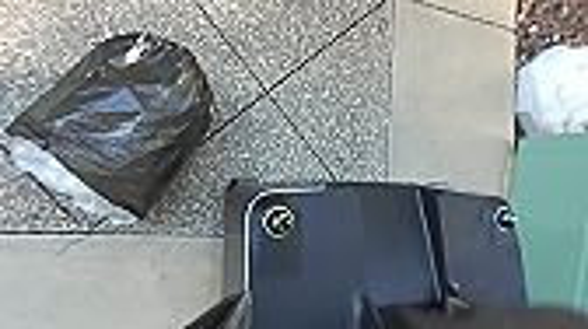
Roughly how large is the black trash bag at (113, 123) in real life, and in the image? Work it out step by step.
Real size ≈ 30.0 cm
Edges: (74, 174), (173, 47)
Apparent size = √((173 - 74)² + (174 - 47)²) = 161 px
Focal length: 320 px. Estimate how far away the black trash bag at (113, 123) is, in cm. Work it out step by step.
Distance = focal length · real size / apparent size = 320 · 30.0 / 161 = 59.6 cm
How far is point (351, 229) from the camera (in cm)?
63.6
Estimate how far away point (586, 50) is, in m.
1.31
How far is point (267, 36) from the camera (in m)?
0.91
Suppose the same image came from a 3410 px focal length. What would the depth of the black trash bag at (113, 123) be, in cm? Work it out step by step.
Distance = focal length · real size / apparent size = 3410 · 30.0 / 161 = 635.4 cm
